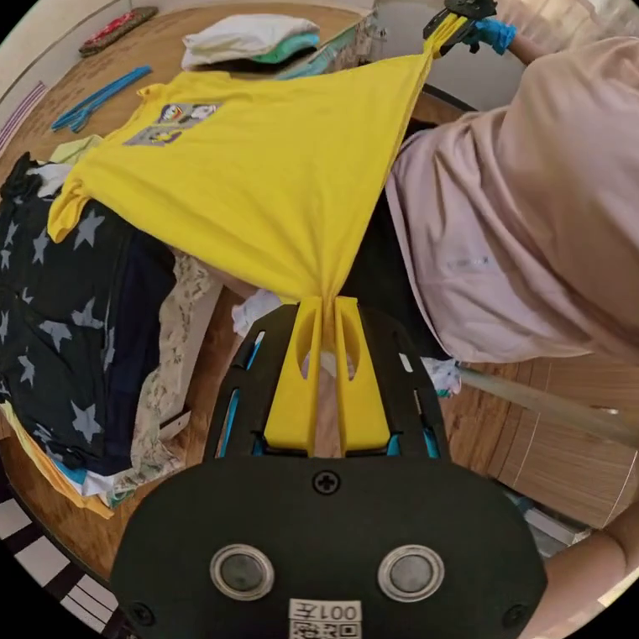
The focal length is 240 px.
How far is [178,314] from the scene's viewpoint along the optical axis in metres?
0.55

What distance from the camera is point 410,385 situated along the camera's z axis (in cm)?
7.7

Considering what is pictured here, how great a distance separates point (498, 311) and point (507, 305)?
13 millimetres

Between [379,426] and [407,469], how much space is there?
0.058 ft

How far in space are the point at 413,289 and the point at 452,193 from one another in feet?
0.41

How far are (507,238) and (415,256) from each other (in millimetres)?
111

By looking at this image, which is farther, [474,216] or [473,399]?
[473,399]

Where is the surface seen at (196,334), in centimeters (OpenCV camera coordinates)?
(-43.9, 5.9, 78.7)

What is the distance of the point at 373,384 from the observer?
0.08 metres

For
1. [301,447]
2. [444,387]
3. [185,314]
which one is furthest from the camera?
[185,314]

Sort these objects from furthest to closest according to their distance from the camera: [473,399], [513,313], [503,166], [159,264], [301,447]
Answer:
1. [473,399]
2. [159,264]
3. [513,313]
4. [503,166]
5. [301,447]

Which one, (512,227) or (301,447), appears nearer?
(301,447)

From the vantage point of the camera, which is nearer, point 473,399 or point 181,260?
point 181,260

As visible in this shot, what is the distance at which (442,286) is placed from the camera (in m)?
0.24

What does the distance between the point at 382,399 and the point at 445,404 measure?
1.25 meters

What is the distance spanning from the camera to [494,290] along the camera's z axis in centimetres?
20.5

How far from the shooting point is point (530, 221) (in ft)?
0.48

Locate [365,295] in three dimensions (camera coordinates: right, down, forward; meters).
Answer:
(0.058, -0.030, 0.289)

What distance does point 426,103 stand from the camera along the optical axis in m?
1.21

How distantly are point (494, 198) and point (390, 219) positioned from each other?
13.3 cm

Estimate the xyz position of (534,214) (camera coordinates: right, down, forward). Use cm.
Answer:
(19.0, -9.0, 14.1)

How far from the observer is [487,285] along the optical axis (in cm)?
20.8

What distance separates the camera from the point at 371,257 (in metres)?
0.28
